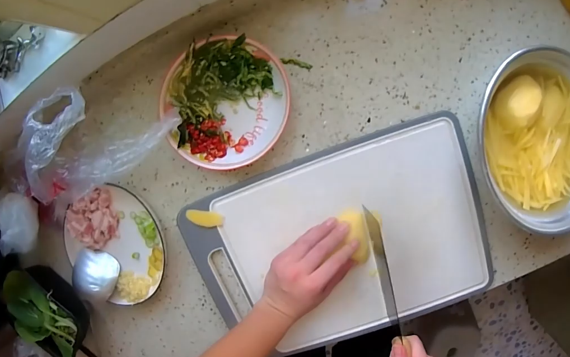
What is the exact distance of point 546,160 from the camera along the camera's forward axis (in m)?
0.384

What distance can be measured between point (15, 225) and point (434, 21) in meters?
0.729

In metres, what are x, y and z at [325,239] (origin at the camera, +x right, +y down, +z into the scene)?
(0.053, 0.080, 0.449)

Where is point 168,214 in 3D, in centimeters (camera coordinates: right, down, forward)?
(-18.0, 5.2, 51.4)

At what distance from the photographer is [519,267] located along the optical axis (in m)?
0.464

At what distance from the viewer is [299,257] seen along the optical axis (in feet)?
1.456

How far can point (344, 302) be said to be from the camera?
490mm

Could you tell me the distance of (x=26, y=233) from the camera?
0.459 meters

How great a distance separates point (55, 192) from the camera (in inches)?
17.12

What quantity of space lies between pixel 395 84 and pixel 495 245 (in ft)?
0.957

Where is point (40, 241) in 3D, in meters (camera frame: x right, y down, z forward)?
(-0.481, 0.103, 0.547)

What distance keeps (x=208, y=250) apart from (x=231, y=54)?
28.4 centimetres

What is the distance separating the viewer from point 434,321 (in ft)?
4.302

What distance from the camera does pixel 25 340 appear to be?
0.502 metres

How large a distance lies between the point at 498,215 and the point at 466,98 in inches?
7.26

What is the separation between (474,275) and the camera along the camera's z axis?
0.464 m

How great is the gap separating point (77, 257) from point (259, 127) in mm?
399

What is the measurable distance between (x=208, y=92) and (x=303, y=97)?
131 mm
